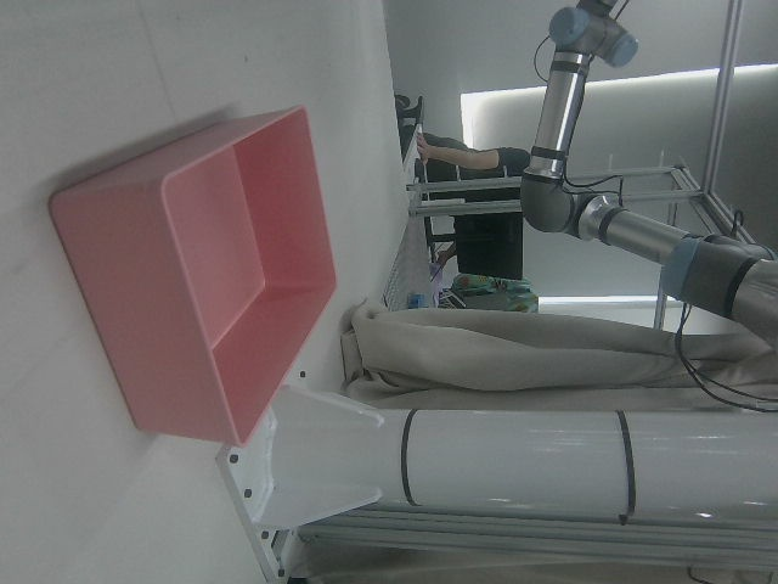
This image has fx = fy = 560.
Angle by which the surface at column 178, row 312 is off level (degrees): 87
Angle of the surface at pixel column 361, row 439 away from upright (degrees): 1
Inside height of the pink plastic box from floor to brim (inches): 3.8
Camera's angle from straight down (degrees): 78
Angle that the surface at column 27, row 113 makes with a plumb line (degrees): 90
